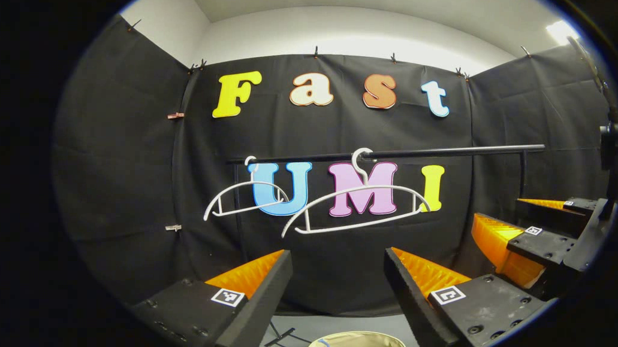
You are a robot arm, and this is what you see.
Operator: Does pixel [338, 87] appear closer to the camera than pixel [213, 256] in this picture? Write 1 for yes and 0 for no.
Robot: 1
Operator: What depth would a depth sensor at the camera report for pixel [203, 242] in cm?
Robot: around 104.1 centimeters
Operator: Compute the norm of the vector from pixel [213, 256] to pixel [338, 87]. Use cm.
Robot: around 140.1 centimeters
